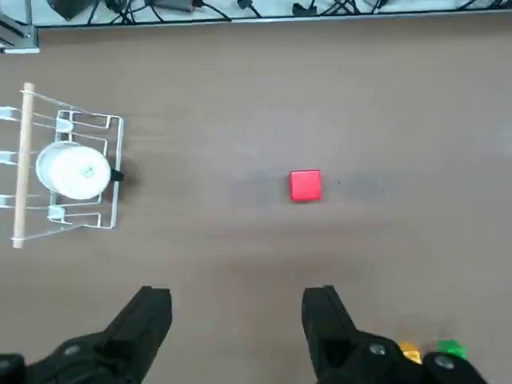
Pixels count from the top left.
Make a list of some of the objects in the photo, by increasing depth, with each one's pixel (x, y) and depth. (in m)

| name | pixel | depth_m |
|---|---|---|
| white cup | [71, 170] | 0.485 |
| red cube | [306, 185] | 0.516 |
| orange block | [410, 350] | 0.602 |
| green block | [450, 346] | 0.604 |
| white dish rack | [104, 133] | 0.625 |

